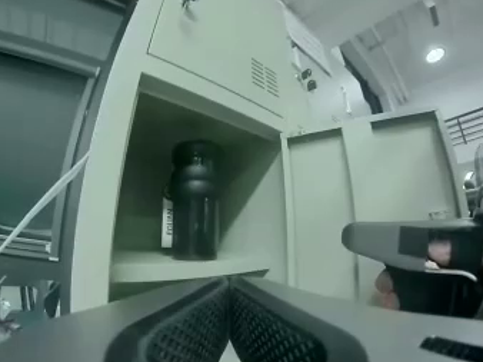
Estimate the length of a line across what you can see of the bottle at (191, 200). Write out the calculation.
Real span ≈ 8.5 cm
Opposite edges: (166, 199), (217, 201)
Span in pixels = sqrt((217 - 166)^2 + (201 - 199)^2) = 51 px
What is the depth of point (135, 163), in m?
0.600
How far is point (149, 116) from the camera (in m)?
0.342
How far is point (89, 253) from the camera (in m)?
0.157
